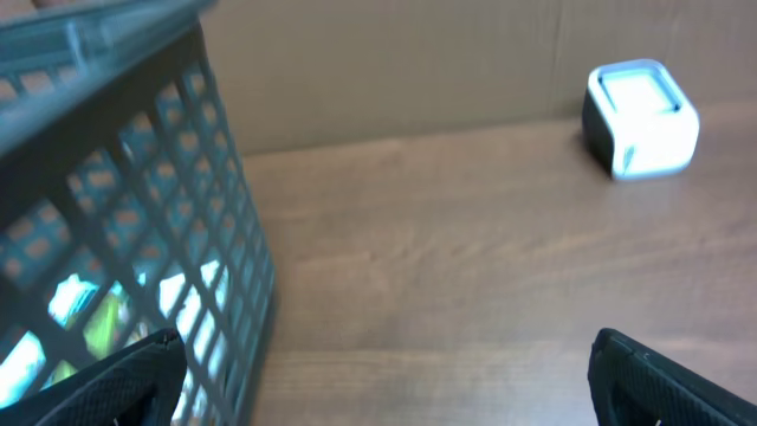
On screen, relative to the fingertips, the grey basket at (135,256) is higher.
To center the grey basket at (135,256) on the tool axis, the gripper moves 11.3 centimeters to the left and 2.3 centimeters down.
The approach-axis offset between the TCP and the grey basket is 7.8 centimeters.
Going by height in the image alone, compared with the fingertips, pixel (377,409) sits lower.
